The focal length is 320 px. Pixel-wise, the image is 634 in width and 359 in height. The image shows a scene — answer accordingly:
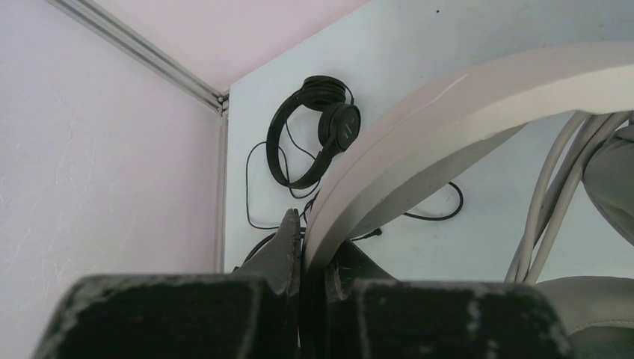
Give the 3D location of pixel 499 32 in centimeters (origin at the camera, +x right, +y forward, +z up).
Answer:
(23.5, 41.5, 19.3)

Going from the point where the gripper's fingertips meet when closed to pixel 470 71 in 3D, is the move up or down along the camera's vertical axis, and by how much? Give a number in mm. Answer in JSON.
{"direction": "up", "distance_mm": 46}

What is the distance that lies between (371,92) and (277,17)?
0.800 ft

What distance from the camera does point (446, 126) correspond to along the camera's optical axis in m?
0.071

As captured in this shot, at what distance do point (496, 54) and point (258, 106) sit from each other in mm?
411

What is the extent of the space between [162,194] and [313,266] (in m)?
0.545

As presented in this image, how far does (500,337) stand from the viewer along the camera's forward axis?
3.1cm

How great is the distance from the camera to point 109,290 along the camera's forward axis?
0.033 metres

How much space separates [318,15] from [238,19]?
14.6cm

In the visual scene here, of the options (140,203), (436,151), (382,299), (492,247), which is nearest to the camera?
(382,299)

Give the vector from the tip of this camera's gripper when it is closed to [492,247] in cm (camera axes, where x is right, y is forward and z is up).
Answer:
(18.4, 18.6, -5.3)

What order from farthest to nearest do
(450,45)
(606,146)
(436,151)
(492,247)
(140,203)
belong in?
(140,203)
(450,45)
(492,247)
(606,146)
(436,151)

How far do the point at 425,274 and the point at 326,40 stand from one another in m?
0.441

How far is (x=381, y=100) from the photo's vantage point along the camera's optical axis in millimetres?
476

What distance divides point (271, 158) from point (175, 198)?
0.202 meters

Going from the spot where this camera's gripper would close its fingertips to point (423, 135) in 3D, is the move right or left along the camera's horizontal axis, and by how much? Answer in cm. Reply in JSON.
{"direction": "right", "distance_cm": 2.6}

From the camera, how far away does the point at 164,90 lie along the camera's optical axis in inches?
25.17

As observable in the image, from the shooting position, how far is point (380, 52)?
1.674ft

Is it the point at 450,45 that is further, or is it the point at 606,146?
the point at 450,45

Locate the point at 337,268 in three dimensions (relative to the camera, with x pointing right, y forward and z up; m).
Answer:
(0.005, 0.083, -0.023)

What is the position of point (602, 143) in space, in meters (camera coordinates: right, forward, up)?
(0.094, 0.106, 0.012)

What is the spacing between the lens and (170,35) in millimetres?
598

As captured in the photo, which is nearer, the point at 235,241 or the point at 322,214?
the point at 322,214

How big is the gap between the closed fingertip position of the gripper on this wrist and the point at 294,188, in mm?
338

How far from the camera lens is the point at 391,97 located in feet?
1.540

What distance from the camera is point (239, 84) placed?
68.8 cm

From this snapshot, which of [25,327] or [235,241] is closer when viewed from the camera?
[25,327]
